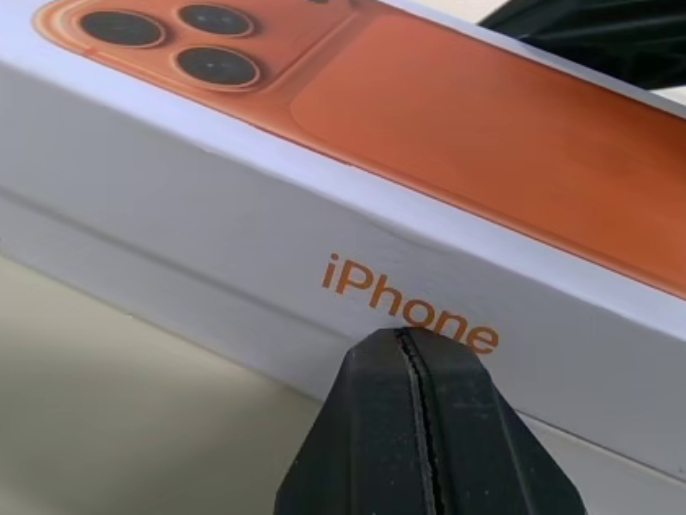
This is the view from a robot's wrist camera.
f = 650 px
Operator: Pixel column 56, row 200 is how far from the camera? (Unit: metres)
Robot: 0.11 metres.
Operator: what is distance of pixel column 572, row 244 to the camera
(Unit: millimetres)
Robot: 97 millimetres.
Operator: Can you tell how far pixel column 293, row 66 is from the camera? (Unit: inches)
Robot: 5 inches.
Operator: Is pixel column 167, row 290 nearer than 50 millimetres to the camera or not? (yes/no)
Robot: No.
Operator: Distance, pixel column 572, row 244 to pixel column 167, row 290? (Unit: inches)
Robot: 3 inches.
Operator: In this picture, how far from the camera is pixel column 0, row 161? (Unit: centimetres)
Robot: 11 centimetres.
